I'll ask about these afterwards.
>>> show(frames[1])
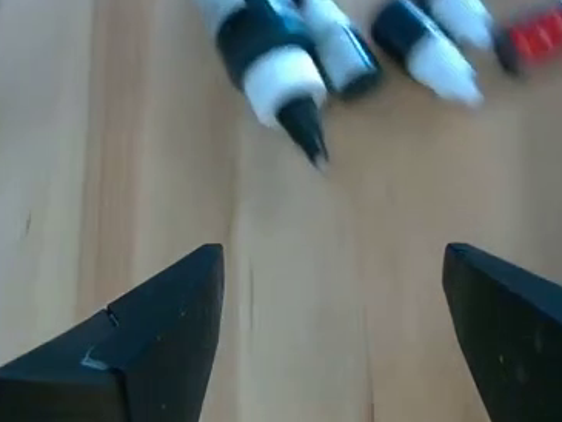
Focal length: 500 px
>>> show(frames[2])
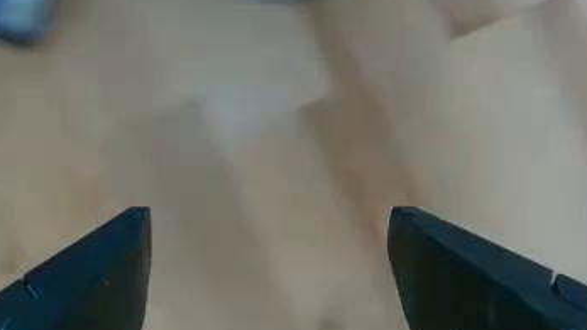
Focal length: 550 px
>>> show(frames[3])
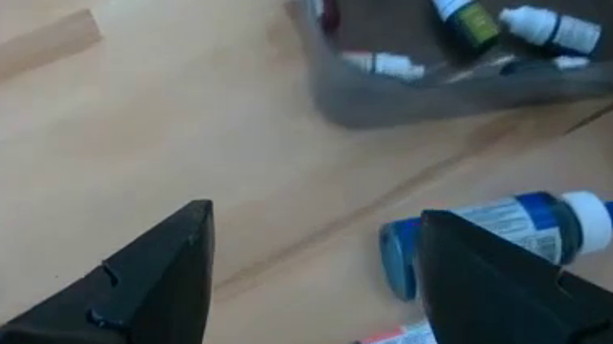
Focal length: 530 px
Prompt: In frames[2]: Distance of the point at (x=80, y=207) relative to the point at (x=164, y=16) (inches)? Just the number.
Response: 3.0

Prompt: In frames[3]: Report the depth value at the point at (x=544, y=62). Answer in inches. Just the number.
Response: 10.5

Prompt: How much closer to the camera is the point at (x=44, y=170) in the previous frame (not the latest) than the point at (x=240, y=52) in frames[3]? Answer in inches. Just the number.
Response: 3.0

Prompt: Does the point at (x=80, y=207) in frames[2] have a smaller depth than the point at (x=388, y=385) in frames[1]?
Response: No

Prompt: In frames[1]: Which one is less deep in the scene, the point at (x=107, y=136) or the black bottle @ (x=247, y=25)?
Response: black bottle @ (x=247, y=25)

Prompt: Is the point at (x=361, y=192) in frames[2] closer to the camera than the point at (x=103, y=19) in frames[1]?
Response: Yes

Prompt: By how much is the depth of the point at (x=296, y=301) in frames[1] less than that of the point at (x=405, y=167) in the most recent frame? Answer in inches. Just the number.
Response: 3.2

